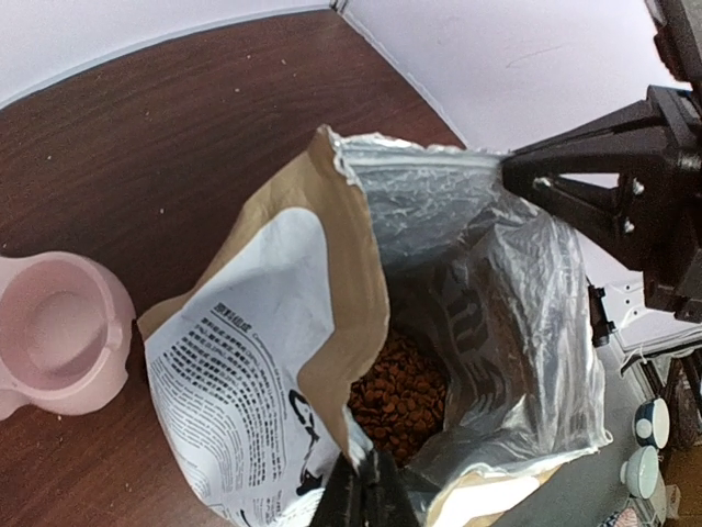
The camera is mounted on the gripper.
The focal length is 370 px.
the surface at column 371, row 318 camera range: 10.4 cm
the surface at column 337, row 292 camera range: 11.5 cm
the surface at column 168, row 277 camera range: 35.8 cm
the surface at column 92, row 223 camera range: 33.6 cm
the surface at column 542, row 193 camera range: 15.2 cm
